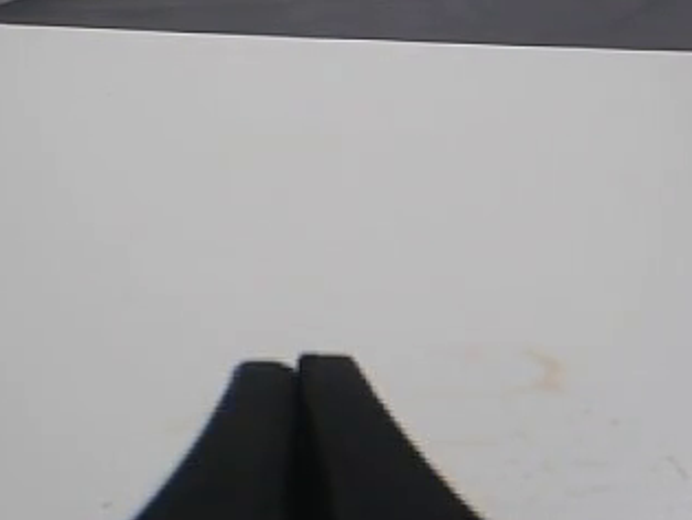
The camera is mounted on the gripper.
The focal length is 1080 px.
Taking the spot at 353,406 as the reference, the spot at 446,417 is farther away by 0.302 m.
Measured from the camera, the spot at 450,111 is 0.611 m away.
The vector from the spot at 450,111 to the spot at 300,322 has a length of 0.215 m.
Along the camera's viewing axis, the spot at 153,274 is 0.462 m out.
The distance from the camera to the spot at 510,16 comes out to 1.245 m.
